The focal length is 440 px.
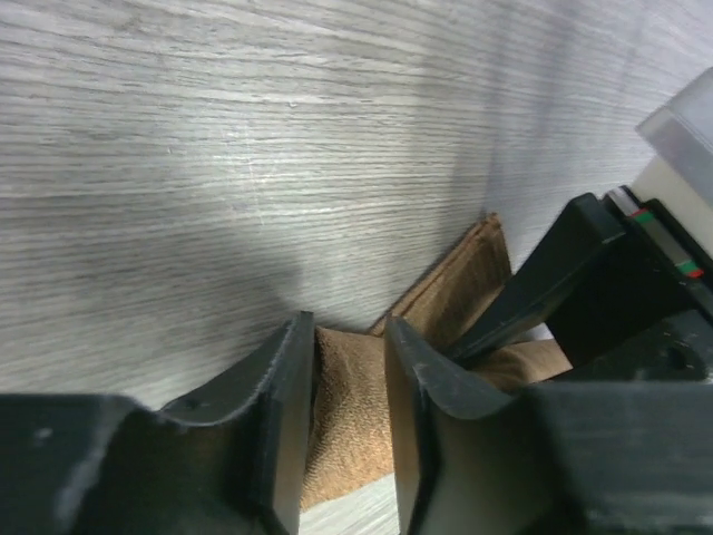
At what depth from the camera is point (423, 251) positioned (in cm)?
20.6

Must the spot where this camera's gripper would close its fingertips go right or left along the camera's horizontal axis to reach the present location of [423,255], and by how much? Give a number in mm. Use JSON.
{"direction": "right", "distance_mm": 35}

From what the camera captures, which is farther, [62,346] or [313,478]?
[313,478]

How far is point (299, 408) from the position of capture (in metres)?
0.112

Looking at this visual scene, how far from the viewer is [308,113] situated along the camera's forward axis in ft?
0.469

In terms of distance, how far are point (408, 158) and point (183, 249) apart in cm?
9.6

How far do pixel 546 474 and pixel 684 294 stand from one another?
5.76 inches

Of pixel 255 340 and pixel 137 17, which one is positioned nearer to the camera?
pixel 137 17

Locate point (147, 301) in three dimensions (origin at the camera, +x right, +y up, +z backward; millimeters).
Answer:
(-62, -9, -128)

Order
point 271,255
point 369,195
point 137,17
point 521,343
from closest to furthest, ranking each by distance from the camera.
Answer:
point 137,17, point 271,255, point 369,195, point 521,343

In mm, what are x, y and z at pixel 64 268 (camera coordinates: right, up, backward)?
(-76, 0, -112)

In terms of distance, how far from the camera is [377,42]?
151 millimetres

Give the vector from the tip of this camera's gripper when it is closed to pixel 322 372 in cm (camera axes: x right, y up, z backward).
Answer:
(-0.9, -1.8, -0.5)

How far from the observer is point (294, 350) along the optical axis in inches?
4.21

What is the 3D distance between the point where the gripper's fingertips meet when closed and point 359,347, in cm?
2.5

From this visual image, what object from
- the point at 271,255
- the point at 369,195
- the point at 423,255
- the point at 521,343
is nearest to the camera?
the point at 271,255

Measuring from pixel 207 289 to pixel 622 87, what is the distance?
0.296 m

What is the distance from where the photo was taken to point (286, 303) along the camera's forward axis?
0.163 m

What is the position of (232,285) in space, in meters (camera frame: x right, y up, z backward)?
(-0.042, -0.005, -0.145)

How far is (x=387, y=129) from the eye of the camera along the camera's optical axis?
16.7cm

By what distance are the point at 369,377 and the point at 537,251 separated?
0.090m

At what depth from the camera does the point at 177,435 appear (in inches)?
1.69

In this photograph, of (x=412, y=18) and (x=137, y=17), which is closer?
(x=137, y=17)

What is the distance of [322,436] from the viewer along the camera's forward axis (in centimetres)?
14.5

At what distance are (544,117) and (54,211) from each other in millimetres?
230

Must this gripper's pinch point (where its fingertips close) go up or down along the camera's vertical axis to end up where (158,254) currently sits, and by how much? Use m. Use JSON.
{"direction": "up", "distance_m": 0.023}

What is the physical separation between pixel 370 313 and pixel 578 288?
0.094 meters
